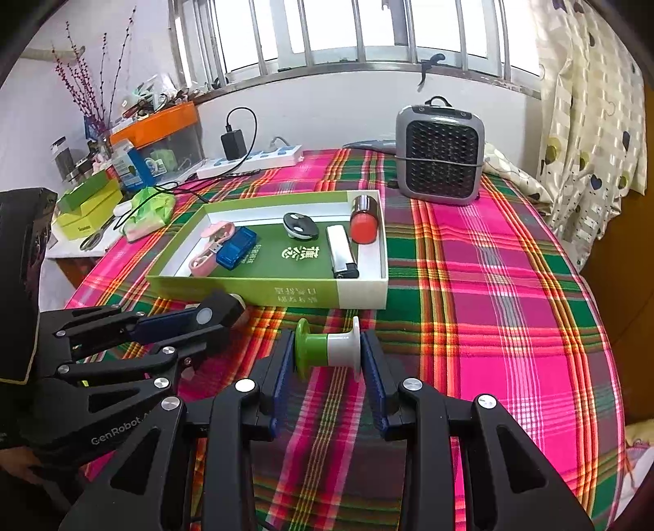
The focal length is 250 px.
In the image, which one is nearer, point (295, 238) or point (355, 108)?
point (295, 238)

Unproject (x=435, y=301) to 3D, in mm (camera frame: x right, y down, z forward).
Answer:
(94, 23, 198)

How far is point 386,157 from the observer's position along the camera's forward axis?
0.47 m

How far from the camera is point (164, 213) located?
0.36 metres

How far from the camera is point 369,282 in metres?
0.18

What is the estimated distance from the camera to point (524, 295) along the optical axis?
0.604ft

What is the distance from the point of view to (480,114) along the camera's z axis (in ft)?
1.58

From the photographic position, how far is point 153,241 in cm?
34.2

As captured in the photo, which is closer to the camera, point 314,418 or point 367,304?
point 314,418

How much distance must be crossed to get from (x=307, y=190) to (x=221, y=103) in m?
0.53

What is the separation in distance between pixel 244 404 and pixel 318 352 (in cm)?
4.8

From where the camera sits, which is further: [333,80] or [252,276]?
[333,80]

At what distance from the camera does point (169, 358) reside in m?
0.10

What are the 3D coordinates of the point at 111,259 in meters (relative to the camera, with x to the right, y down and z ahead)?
(-0.385, -0.027, 0.330)

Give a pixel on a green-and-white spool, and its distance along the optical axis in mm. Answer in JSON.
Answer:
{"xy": [329, 347], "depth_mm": 112}

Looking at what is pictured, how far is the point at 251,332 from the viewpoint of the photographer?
19.8cm

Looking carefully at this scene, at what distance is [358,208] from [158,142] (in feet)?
2.11

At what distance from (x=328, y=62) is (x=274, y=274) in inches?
25.00
